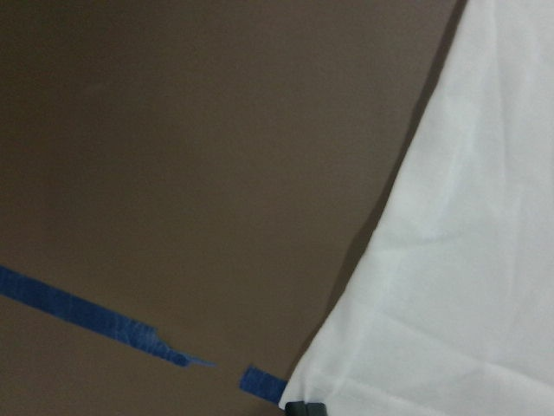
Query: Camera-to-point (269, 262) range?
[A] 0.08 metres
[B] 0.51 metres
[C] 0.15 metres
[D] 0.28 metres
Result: [C] 0.15 metres
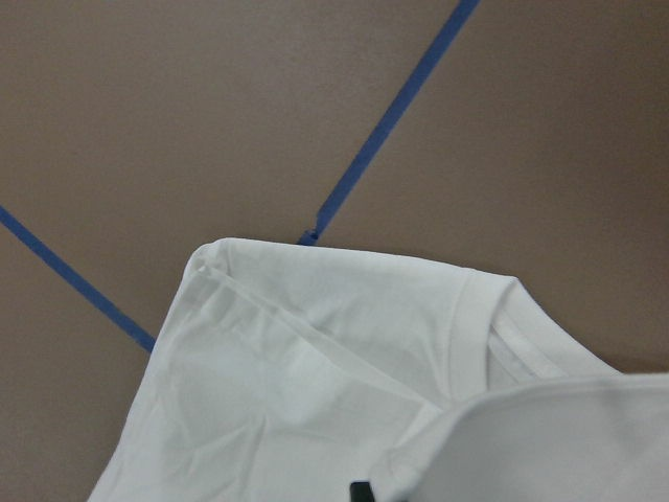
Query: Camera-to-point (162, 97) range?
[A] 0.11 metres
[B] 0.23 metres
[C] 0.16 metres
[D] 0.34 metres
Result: [D] 0.34 metres
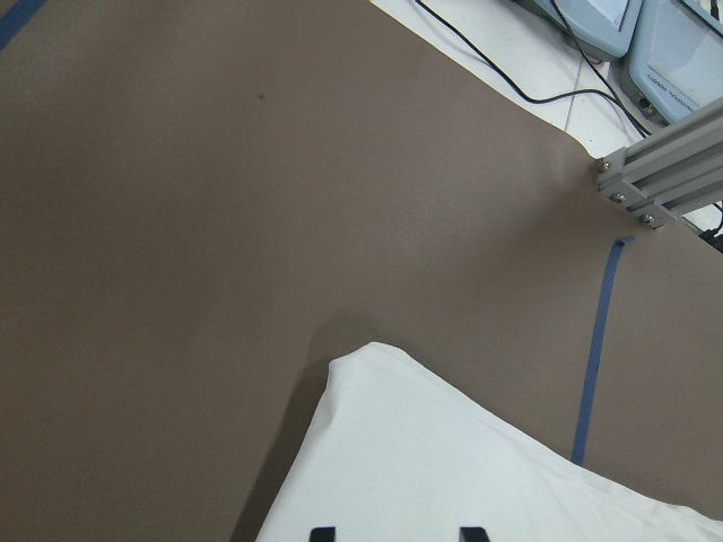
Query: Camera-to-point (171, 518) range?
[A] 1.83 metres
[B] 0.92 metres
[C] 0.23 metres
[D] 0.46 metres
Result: [C] 0.23 metres
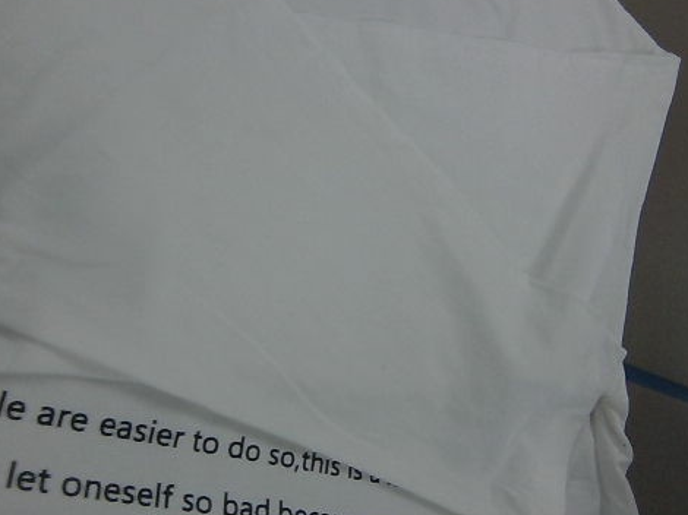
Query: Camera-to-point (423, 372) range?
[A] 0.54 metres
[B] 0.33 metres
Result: [B] 0.33 metres
